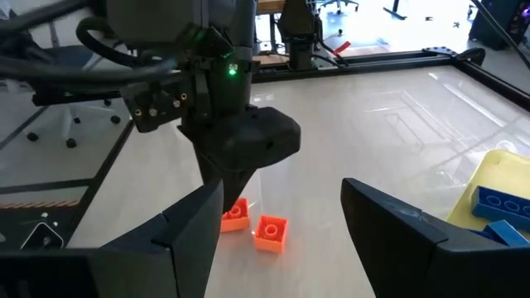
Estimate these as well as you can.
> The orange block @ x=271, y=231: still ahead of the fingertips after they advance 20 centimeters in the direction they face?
no
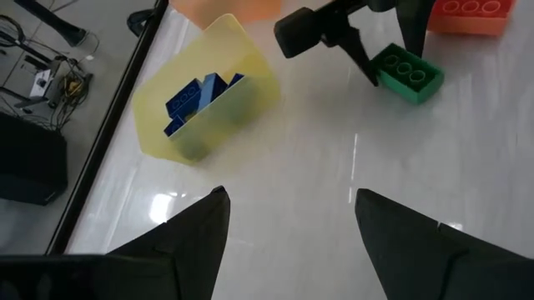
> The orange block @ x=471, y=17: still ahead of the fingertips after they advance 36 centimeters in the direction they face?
no
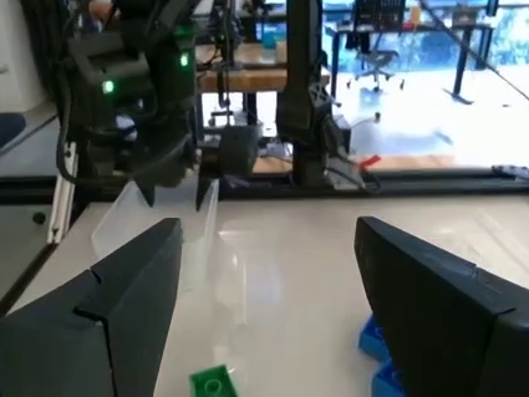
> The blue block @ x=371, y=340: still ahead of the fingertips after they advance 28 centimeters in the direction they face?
no
